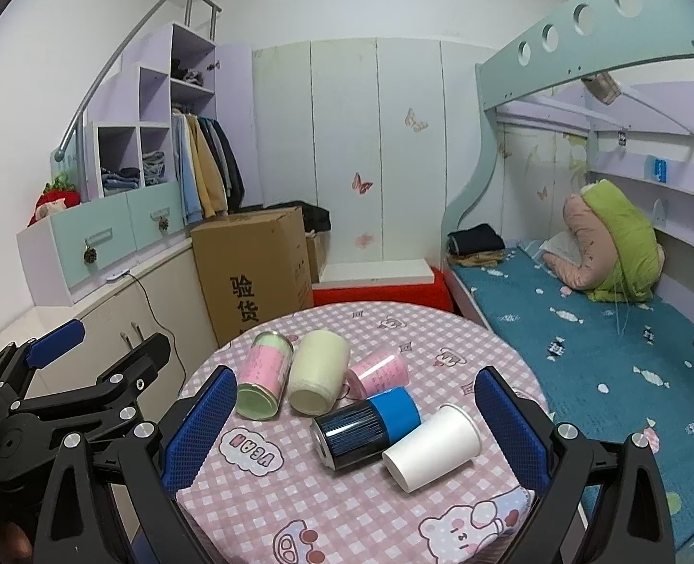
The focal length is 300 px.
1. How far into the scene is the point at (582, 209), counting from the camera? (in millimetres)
1165
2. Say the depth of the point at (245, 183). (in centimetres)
166.5
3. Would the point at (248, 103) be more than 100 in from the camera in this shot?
no
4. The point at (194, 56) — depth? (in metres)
1.299
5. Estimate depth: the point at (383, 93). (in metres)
1.492
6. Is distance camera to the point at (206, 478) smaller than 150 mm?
no
